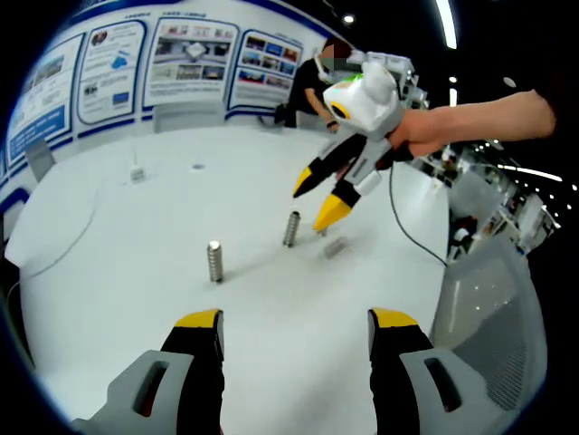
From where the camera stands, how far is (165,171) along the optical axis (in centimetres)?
39.8

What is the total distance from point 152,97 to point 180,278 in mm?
2058

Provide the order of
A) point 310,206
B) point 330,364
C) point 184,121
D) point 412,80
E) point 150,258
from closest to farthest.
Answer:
point 330,364, point 150,258, point 310,206, point 184,121, point 412,80

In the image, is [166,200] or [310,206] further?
[310,206]

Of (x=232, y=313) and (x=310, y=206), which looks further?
(x=310, y=206)

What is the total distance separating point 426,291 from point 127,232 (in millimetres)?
502

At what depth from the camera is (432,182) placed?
0.813 m

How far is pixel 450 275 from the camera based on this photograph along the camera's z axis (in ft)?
0.979

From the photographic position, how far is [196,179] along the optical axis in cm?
39.3

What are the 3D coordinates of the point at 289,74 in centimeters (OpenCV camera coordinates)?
(-5.1, -203.7, 209.8)

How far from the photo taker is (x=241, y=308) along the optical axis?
18.8 centimetres

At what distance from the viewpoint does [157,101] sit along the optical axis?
128.1 cm

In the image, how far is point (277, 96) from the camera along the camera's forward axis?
2231 millimetres

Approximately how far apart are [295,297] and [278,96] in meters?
2.722

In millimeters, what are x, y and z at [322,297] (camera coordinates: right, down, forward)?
(37, 93, 222)

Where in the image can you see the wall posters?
(190, 55)

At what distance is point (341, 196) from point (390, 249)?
0.200 m

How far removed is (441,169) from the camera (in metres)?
3.813
